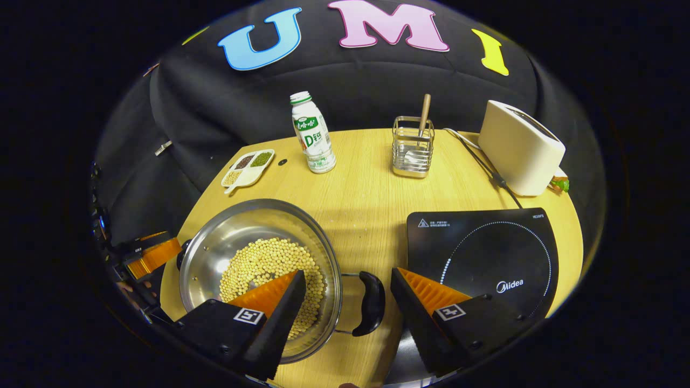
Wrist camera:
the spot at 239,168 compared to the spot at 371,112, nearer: The spot at 239,168.
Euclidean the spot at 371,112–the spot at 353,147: 22.2 centimetres.
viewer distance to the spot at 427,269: 16.6 centimetres.
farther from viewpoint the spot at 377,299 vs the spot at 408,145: The spot at 408,145.
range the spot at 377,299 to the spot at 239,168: 53.9 centimetres.
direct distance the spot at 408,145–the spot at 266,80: 55.6 centimetres.
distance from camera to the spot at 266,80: 42.2 centimetres.
